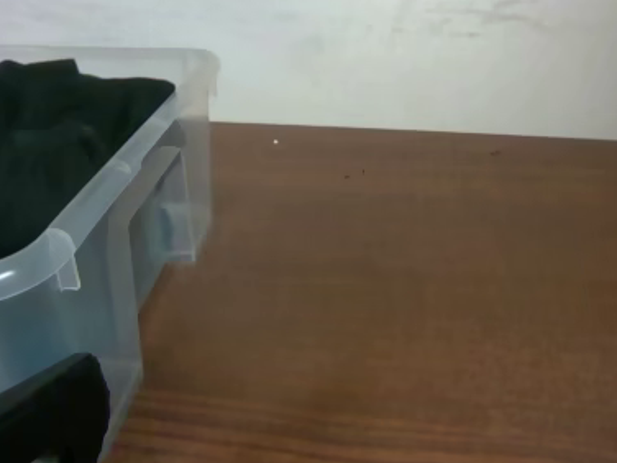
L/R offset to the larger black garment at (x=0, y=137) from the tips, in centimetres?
Something like 17.7 centimetres left.
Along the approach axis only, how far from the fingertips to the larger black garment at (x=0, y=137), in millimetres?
Roughly 172 millimetres ahead of the tips.
